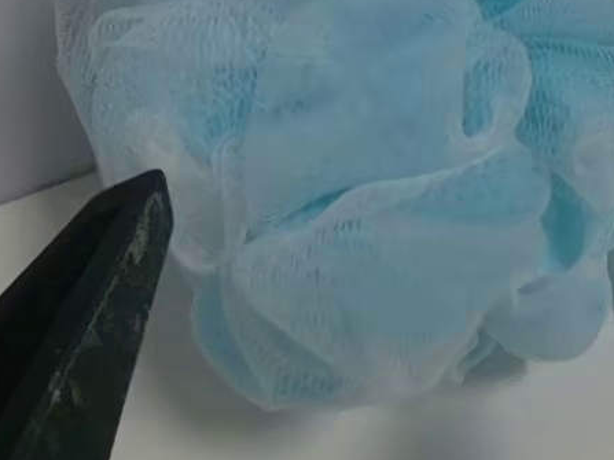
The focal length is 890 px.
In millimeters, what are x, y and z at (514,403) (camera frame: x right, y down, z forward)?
(54, 45, 226)

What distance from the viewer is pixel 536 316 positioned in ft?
0.63

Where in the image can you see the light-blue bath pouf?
(366, 88)

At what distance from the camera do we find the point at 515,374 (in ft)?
0.76

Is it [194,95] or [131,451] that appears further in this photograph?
[131,451]

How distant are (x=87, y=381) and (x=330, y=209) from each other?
2.95 inches

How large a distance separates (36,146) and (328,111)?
0.447 feet

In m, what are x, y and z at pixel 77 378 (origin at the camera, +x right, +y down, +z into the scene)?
(-0.022, 0.015, 0.091)

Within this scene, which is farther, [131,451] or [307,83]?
[131,451]

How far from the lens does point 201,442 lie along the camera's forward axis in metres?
0.23

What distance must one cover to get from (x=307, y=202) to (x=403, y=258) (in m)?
0.02

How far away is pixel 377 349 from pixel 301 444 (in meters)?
0.07

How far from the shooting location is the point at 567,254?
0.610 ft

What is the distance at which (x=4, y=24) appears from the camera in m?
0.24

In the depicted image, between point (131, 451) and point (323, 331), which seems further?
point (131, 451)

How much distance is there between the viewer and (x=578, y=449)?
0.22 metres

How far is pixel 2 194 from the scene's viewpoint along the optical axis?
0.28 metres

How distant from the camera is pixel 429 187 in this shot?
16.1 centimetres
